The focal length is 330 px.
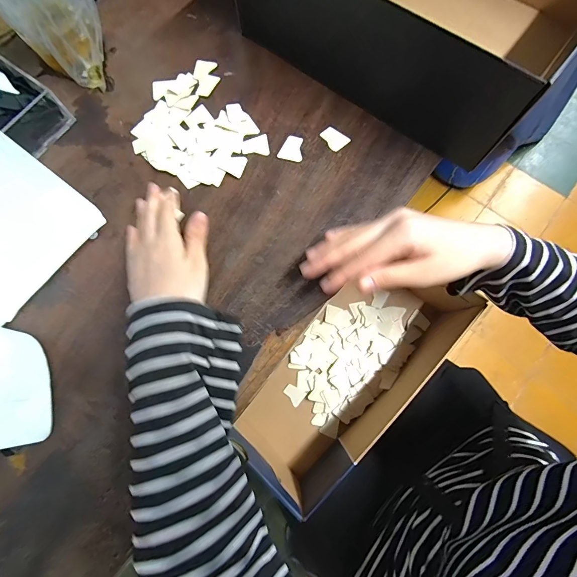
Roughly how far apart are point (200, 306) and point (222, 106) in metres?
0.24

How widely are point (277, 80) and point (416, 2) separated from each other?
0.22 meters

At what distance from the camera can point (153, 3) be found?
1.421 feet

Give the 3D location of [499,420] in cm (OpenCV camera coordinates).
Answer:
(28.7, 18.0, 45.2)

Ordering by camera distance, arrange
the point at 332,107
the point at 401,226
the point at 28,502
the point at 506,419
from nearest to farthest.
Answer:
1. the point at 401,226
2. the point at 28,502
3. the point at 332,107
4. the point at 506,419

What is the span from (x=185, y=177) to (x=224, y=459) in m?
0.28

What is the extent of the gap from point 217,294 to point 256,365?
3.12 inches

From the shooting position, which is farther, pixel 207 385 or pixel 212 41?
pixel 212 41

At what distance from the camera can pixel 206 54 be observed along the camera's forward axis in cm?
40.8

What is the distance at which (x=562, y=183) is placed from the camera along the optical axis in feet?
3.85

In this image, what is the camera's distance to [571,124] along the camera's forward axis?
1.22 metres

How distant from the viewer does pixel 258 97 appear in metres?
0.39

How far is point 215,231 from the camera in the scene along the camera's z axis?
0.35m

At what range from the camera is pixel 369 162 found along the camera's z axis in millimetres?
366

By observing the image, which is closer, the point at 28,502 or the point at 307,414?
the point at 28,502

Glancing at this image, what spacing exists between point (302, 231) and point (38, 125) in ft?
1.05

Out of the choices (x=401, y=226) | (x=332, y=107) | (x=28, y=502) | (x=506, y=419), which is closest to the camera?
(x=401, y=226)

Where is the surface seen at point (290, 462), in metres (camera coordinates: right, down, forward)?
(0.003, 0.244, 0.467)

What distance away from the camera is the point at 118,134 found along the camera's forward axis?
38.3 centimetres

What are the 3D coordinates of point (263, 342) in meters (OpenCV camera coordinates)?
(-0.024, 0.052, 0.323)

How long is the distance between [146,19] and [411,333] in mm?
555

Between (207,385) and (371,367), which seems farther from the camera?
(371,367)

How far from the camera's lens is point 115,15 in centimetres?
42.7
